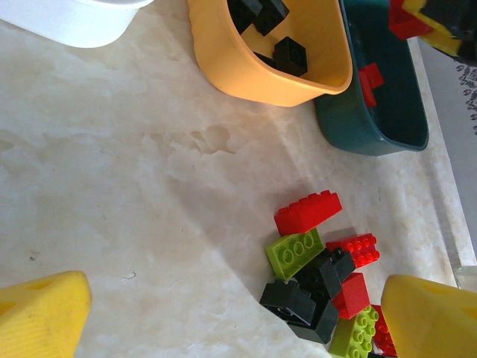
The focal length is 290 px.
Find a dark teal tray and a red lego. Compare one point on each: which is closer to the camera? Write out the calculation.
Dark teal tray: pixel (391, 127), depth ≈ 41.9 cm
Red lego: pixel (305, 214), depth ≈ 26.0 cm
Depths: 26.0 < 41.9
Closer to the camera: red lego
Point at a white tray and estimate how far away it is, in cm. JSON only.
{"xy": [73, 22], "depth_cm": 17.1}
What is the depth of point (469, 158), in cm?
63.7
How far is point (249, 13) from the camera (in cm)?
27.5
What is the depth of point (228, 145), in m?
0.266
